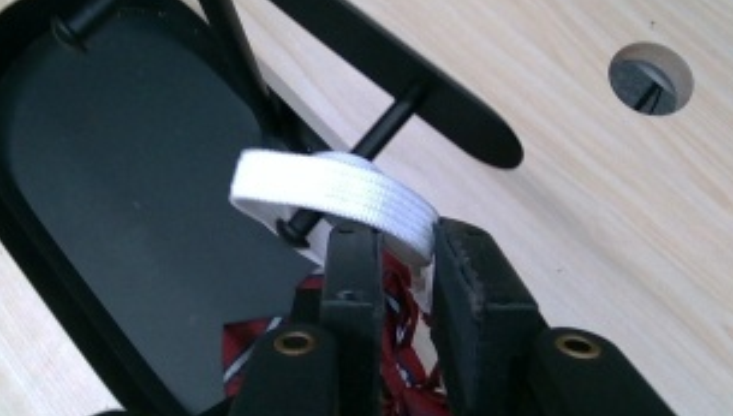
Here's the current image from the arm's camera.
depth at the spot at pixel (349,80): 0.315 meters
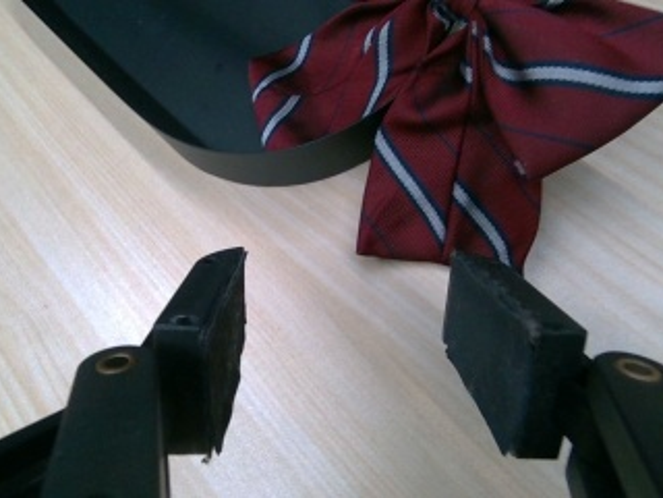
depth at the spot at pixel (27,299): 0.196 meters
